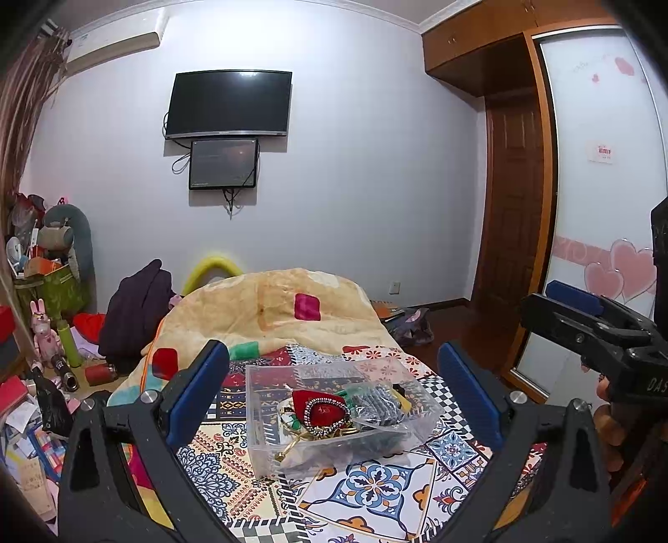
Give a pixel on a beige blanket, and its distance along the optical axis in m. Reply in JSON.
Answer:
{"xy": [272, 309], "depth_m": 0.745}

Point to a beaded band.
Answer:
(319,413)

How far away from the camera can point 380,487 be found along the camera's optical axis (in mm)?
230

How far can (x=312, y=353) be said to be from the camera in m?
0.564

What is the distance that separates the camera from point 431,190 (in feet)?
5.969

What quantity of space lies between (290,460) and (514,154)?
2.326m

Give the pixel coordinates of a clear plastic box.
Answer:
[267, 422]

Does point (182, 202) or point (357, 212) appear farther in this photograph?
point (357, 212)

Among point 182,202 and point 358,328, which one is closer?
point 358,328

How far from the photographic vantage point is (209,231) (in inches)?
54.30

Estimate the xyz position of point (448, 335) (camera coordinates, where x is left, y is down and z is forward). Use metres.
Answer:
(-0.850, 0.490, 1.747)

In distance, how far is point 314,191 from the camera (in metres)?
1.534

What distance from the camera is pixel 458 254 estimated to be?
2.094 metres

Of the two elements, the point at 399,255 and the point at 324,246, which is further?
the point at 399,255

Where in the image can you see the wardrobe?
(601, 208)

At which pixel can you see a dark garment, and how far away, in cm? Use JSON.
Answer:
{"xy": [133, 309], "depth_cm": 62.3}

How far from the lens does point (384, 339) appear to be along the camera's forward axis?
29.91 inches

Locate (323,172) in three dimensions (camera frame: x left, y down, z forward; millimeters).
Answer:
(68, -602, 1516)

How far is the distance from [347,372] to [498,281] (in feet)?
6.546

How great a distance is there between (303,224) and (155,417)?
155.1cm

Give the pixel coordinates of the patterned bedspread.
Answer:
[375, 492]

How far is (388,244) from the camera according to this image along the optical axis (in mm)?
1816

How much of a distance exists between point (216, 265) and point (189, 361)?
0.967 metres
